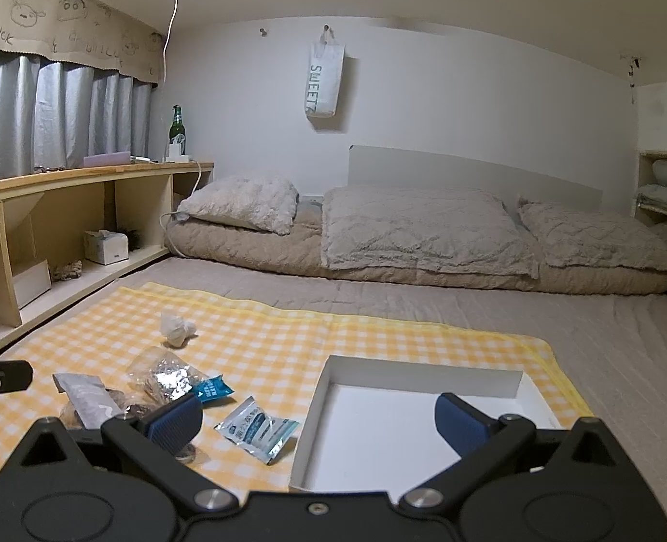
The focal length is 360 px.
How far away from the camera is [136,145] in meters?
1.32

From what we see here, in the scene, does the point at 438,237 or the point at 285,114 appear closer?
the point at 438,237

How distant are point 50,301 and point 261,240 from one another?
2.161 ft

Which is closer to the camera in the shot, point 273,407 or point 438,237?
point 273,407

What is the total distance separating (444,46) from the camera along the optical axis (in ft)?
4.00

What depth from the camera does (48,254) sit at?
0.80m

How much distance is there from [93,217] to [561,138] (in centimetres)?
186.3

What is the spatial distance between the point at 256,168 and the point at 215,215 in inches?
15.95

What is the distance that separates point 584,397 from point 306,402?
49.1 cm

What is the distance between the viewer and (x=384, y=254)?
3.527 feet

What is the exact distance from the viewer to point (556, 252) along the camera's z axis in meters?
1.06

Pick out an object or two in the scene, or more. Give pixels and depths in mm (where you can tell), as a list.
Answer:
- beige scalloped curtain valance (44, 25)
- white fabric tote bag (325, 80): 1215 mm
- small blue-and-white sachet (257, 428): 399 mm

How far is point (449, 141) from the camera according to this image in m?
1.33

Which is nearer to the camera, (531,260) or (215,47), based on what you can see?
(531,260)

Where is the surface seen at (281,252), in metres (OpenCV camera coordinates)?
(-0.157, -0.058, 1.090)

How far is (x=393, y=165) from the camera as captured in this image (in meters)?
1.37

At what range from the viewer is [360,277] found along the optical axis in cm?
107.2

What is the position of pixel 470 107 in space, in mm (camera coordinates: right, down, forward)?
(555, -677, 1285)
